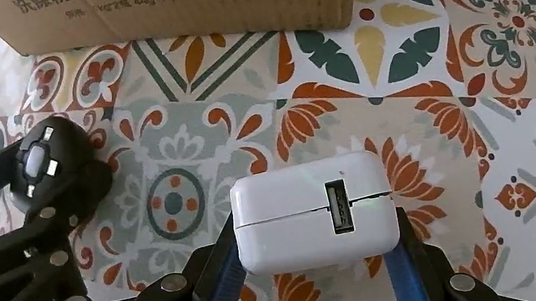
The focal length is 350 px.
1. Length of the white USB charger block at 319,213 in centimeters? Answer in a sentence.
In the real world, the longest dimension of the white USB charger block at 319,213 is about 4 cm.
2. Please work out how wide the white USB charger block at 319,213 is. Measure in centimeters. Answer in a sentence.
The width across the white USB charger block at 319,213 works out to 3 cm.
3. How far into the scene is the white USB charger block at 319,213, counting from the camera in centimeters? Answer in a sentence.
The depth of the white USB charger block at 319,213 is 8 cm.
